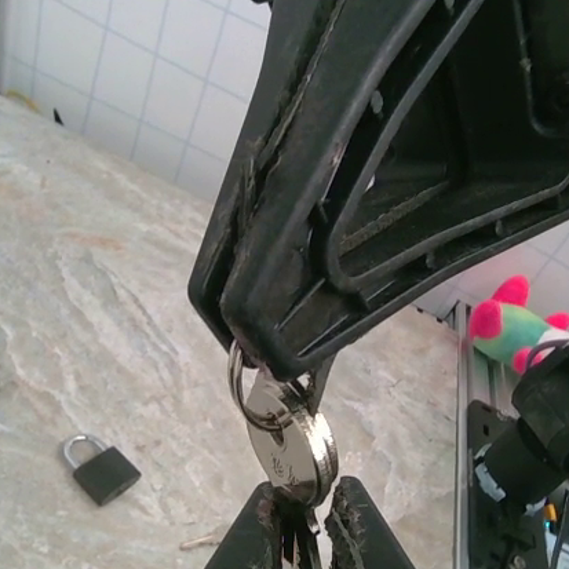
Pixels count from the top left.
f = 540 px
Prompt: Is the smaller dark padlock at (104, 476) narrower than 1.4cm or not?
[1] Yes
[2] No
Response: [2] No

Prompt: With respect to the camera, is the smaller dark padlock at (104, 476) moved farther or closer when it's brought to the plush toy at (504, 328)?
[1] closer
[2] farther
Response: [2] farther

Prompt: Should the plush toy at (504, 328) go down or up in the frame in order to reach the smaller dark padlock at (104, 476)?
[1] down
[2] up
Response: [1] down

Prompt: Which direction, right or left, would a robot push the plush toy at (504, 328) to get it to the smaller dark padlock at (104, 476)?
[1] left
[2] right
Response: [1] left

